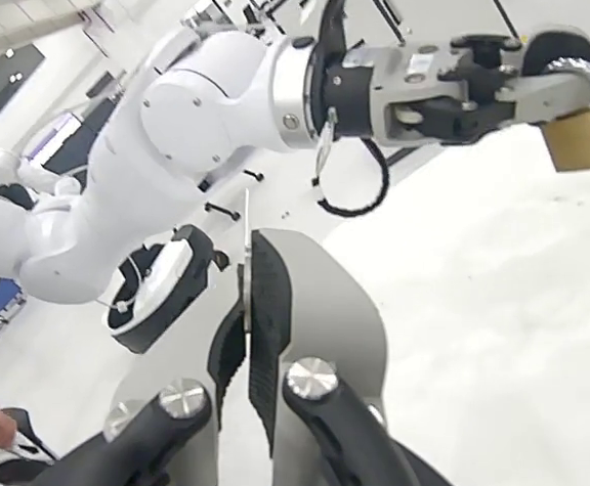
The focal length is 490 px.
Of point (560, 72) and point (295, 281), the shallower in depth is point (295, 281).
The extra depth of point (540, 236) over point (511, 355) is 6.6 cm.
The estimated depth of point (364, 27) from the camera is 202.4 cm.
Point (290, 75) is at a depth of 32.6 cm.
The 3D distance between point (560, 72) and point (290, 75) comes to 15.1 cm.
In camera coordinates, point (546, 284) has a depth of 37.8 cm.
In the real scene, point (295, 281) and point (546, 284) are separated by 32.8 cm, point to point.
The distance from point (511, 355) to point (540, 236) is 11.4 cm.
